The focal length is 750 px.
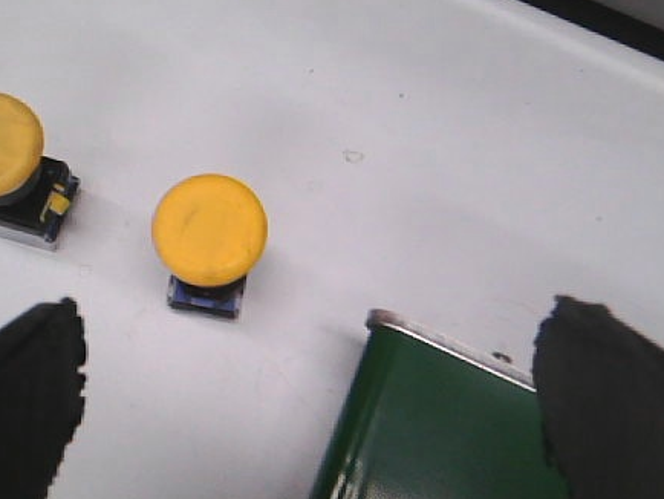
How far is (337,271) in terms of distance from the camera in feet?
1.06

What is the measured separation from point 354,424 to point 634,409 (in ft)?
0.50

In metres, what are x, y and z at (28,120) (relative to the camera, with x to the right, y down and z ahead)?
(-0.102, -0.043, 0.247)

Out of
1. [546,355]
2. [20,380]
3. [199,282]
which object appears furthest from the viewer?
[199,282]

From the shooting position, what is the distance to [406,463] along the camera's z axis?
0.24 meters

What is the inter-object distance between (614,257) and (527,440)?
0.422ft

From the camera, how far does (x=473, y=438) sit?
0.24m

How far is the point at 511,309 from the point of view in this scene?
1.079ft

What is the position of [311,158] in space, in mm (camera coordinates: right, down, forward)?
(-9, -41, 336)

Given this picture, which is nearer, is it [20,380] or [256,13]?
[20,380]

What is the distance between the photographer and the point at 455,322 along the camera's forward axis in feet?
1.06

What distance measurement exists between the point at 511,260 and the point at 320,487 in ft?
0.47

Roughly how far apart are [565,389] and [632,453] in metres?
0.02

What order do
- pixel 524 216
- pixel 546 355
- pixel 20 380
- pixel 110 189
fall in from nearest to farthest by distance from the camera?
pixel 20 380, pixel 546 355, pixel 110 189, pixel 524 216

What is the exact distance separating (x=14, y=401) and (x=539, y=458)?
7.39 inches

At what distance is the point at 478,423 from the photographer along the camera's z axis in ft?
0.81

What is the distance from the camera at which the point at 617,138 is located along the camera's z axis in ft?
1.18

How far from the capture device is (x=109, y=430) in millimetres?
295

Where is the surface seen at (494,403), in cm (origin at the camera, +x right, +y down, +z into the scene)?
(5.2, 4.9, 24.8)

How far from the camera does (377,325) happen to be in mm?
254

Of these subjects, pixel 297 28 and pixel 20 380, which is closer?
pixel 20 380

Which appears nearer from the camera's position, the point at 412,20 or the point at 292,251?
the point at 292,251

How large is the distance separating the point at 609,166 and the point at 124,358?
0.23 metres
